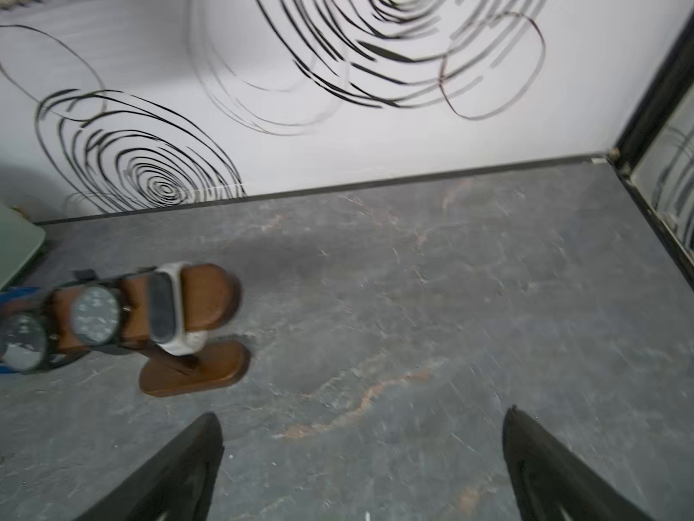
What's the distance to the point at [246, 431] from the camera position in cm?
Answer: ~30.8 centimeters.
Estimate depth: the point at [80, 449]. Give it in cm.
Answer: ~33.8 centimeters.
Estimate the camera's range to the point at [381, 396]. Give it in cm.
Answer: ~29.7 centimeters.
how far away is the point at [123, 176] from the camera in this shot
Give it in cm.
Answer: ~54.4 centimeters.
